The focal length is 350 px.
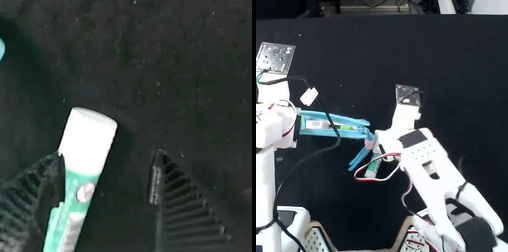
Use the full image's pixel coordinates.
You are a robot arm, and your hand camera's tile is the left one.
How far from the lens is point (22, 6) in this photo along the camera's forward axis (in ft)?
0.491

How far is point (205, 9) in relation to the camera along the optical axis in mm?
141

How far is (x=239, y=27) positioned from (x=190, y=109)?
1.44 inches

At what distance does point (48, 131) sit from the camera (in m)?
0.159

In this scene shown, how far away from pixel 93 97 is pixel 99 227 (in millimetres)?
62

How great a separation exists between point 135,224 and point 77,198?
1.57 inches

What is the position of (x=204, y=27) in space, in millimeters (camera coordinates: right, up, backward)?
(31, 40, -143)

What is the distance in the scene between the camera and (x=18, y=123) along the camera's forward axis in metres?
0.160

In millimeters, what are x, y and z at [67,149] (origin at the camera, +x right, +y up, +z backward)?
(-22, -9, -132)

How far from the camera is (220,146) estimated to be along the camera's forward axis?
0.150 meters

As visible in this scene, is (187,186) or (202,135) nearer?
(187,186)

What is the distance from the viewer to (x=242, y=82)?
0.474 ft

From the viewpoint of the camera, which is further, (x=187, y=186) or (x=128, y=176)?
(x=128, y=176)

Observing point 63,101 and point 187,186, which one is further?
point 63,101

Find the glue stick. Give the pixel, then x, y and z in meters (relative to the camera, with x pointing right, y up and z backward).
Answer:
(71,207), at (-0.021, -0.032, -0.134)

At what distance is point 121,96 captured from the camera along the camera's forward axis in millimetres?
152

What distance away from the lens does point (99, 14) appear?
0.481ft
